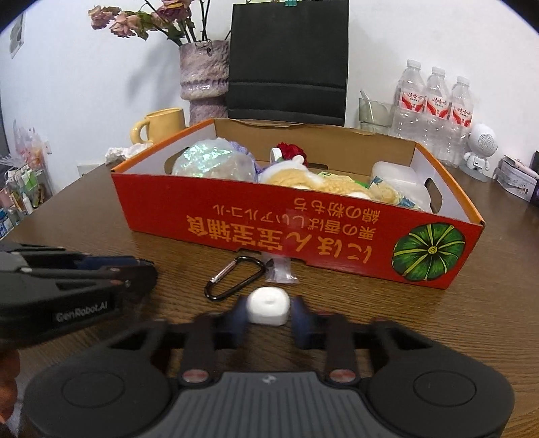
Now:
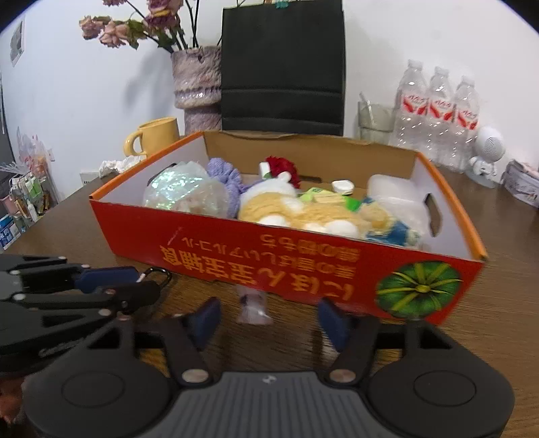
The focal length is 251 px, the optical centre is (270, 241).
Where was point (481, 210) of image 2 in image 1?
[475, 199]
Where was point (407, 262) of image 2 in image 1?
[420, 224]
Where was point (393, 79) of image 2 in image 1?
[392, 77]
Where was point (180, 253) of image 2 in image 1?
[208, 222]
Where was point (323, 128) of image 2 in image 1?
[326, 121]
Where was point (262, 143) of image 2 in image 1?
[272, 131]
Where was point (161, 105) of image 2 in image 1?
[165, 97]
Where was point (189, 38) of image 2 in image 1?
[199, 31]
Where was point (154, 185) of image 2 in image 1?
[186, 156]
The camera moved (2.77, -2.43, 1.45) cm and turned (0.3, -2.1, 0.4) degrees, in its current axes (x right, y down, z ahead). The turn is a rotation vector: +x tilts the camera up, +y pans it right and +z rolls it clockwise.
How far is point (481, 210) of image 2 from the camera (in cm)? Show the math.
Match in image 1: (475, 199)
Lens distortion: too large to triangulate
Depth ~ 30.9 cm
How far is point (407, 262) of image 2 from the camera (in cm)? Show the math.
Match in image 1: (420, 224)
Lens distortion: too large to triangulate
Depth ~ 13.2 cm
